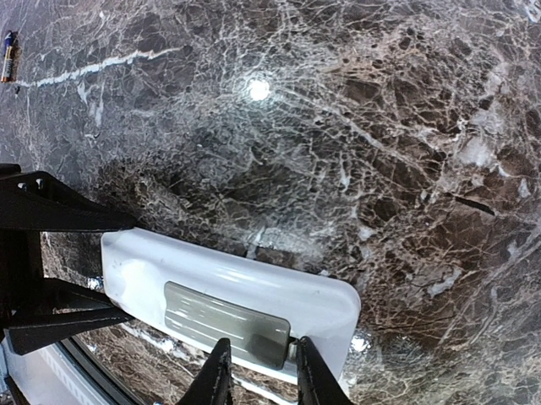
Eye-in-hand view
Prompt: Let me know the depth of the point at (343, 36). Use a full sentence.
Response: The estimated depth of the point at (343, 36) from the camera is 9.6 cm.

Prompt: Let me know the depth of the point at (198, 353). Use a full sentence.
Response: The estimated depth of the point at (198, 353) from the camera is 14.4 cm.

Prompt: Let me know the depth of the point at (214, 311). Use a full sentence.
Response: The estimated depth of the point at (214, 311) from the camera is 10.6 cm.

